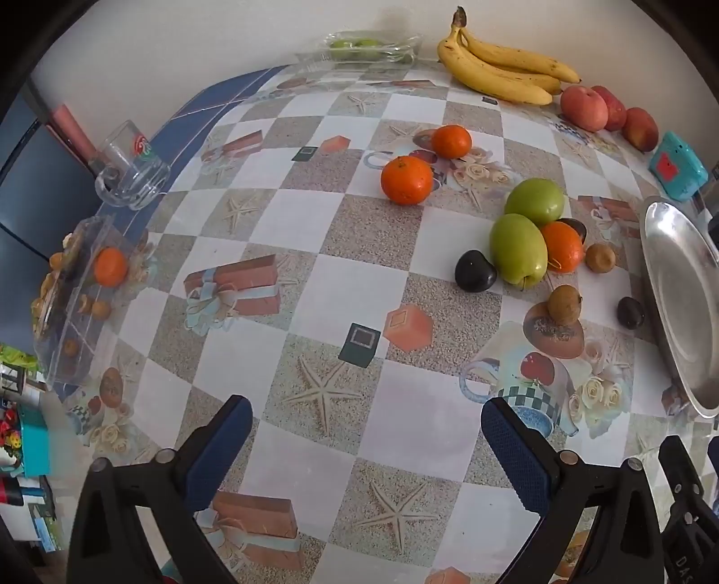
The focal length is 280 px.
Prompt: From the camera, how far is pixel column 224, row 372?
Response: Depth: 0.177 meters.

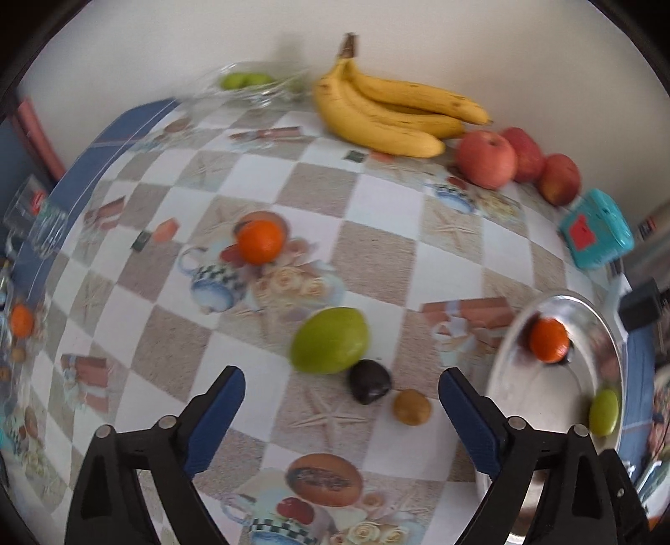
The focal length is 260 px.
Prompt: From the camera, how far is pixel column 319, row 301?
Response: Depth: 0.191 meters.

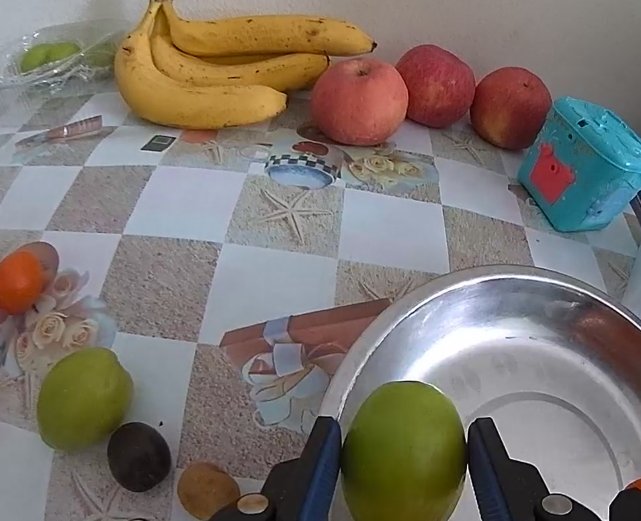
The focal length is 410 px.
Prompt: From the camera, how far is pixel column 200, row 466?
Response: Depth: 0.141 meters.

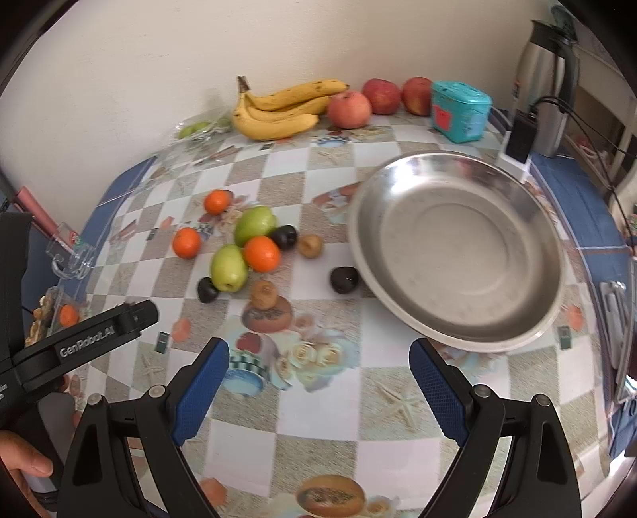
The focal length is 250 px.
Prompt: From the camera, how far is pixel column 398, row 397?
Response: Depth: 0.168 meters.

